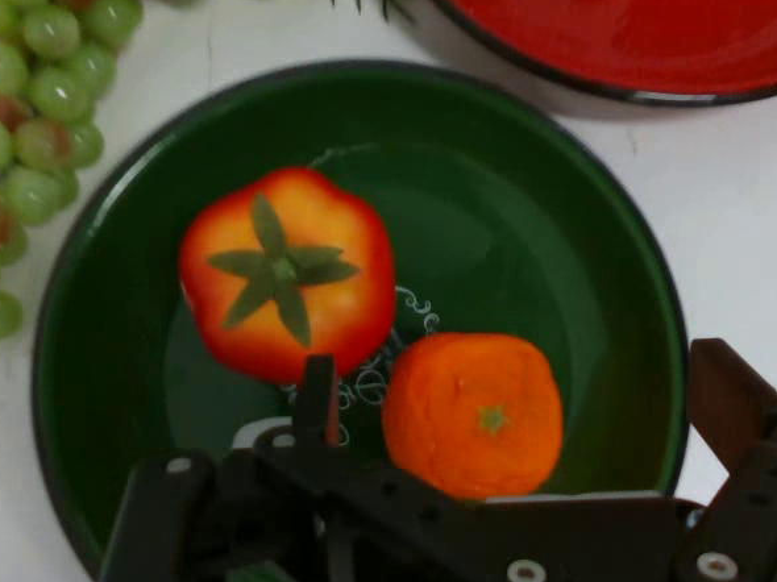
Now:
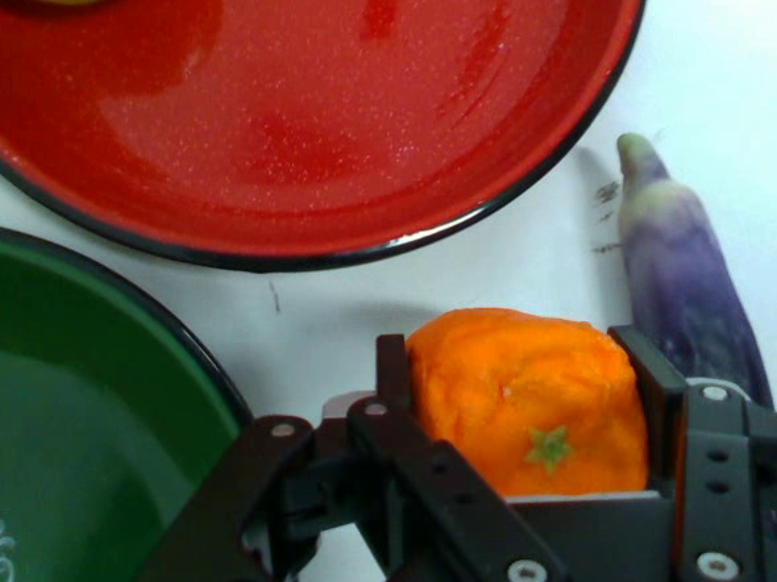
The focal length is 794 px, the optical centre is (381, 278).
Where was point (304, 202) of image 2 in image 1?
[660, 65]
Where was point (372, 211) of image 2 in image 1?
[725, 69]
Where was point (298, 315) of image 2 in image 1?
[651, 157]
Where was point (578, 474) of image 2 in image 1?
out of view
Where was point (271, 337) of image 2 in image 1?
[630, 174]
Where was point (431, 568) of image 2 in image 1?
on the gripper
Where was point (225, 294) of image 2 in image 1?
[592, 138]
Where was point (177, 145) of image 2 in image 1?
[553, 19]
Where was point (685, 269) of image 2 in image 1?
out of view
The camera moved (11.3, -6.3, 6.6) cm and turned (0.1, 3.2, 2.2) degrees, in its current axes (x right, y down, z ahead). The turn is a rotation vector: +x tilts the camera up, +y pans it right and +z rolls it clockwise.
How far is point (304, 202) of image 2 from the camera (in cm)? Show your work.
Match in image 1: (660, 65)
Lens distortion: small
Corrected for the turn = (660, 65) rotated by (-0.1, -3.2, -2.2) degrees = (603, 61)
Parallax in x = 603 - 304 = 299 px
Pixels from centre = 603 - 381 = 222 px
Depth = (focal length * move right - pixels from centre * move ahead) / parallax = (794 * 11.3 - 222 * 6.6) / 299 = (8972.2 - 1465.2) / 299 = 7507 / 299 = 25.1 cm
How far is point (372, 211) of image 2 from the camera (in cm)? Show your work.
Match in image 1: (725, 69)
Lens distortion: small
Corrected for the turn = (725, 69) rotated by (-0.1, -3.2, -2.2) degrees = (665, 63)
Parallax in x = 665 - 372 = 293 px
Pixels from centre = 665 - 381 = 284 px
Depth = (focal length * move right - pixels from centre * move ahead) / parallax = (794 * 11.3 - 284 * 6.6) / 293 = (8972.2 - 1874.4) / 293 = 7097.8 / 293 = 24.2 cm
